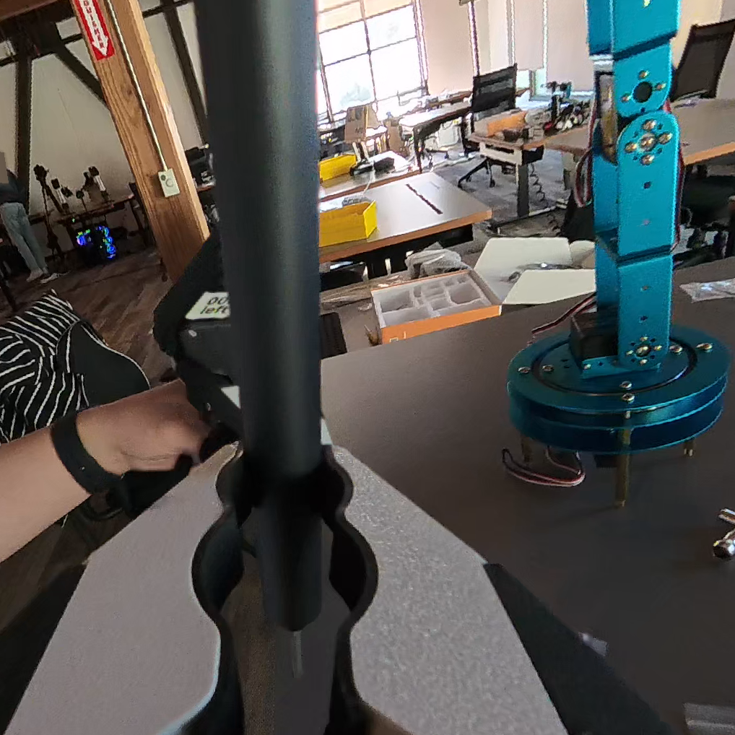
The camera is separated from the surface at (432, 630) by 3.0 in.
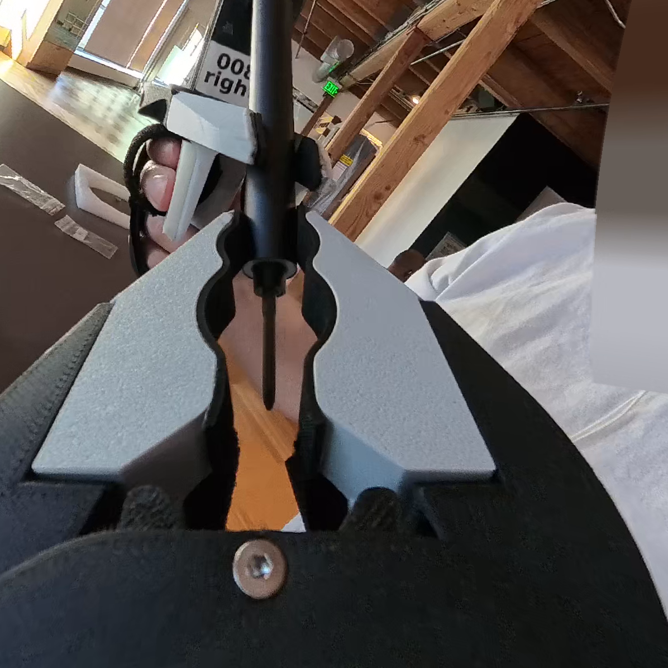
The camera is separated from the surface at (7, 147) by 18.2 in.
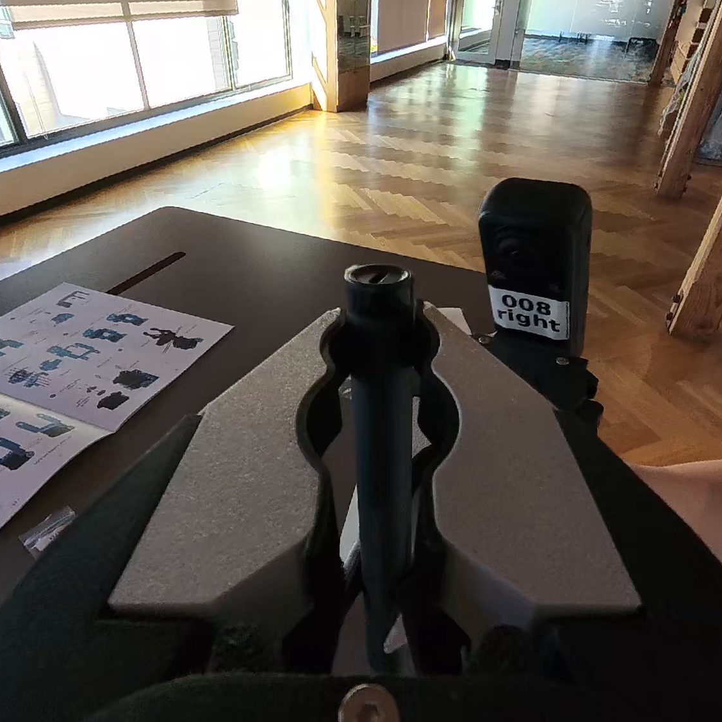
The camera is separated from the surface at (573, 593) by 2.5 in.
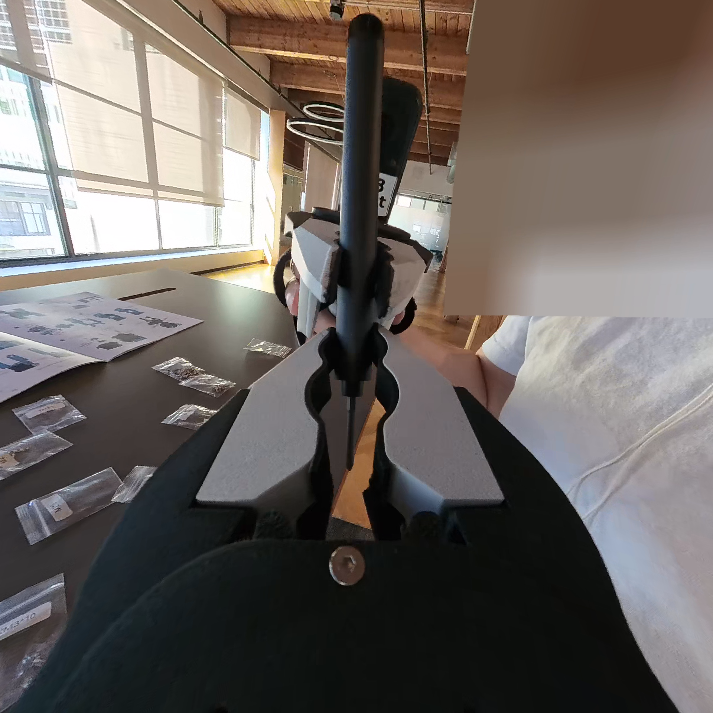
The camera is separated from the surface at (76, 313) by 21.6 in.
